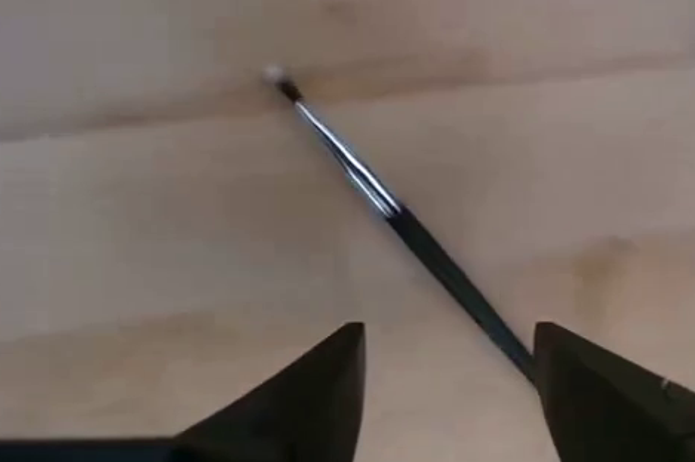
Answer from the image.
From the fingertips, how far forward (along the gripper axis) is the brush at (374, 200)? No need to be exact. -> 1 inch
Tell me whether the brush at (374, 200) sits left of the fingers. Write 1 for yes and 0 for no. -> 1
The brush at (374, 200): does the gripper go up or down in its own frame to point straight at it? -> up
